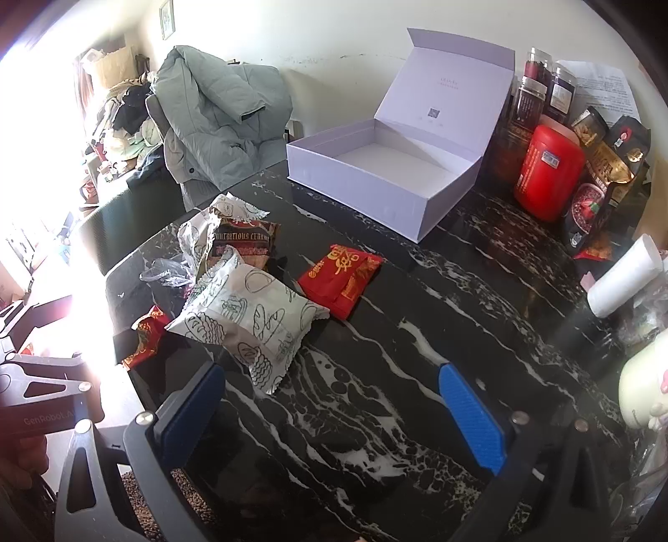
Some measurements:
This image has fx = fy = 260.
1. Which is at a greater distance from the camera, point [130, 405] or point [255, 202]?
Point [255, 202].
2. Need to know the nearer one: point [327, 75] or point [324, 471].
Point [324, 471].
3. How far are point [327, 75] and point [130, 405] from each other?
951 millimetres.
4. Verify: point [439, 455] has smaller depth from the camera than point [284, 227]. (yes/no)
Yes.
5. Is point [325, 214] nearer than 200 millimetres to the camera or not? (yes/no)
No.
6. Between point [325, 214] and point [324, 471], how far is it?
274 millimetres.
